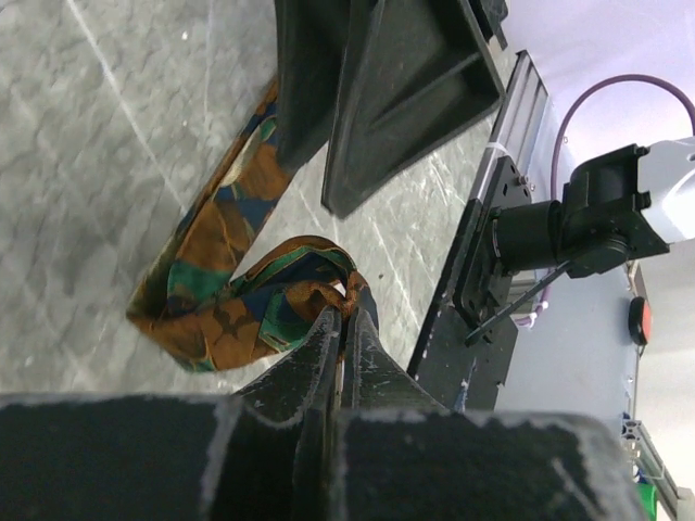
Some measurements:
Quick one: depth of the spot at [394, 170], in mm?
~187 millimeters
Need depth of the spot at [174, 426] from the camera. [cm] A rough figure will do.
~3 centimeters
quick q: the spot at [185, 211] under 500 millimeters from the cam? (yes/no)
yes
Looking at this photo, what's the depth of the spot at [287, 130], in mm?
~223 millimeters
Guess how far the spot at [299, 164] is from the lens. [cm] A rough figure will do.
~24 centimeters
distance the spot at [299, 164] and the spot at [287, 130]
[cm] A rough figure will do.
~2 centimeters
